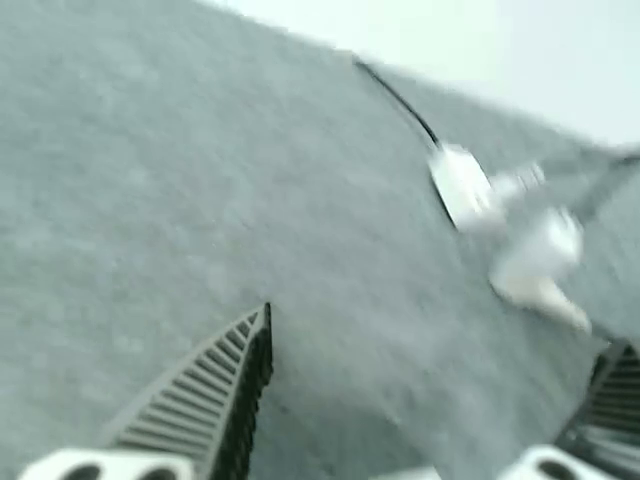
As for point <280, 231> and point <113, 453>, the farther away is point <280, 231>.
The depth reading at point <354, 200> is 11 inches.
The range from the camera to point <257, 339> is 4 inches.
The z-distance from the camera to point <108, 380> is 6 inches.
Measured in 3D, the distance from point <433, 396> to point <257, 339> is 5 inches.
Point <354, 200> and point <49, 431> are 8 inches apart.
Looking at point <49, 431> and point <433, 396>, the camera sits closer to point <49, 431>.
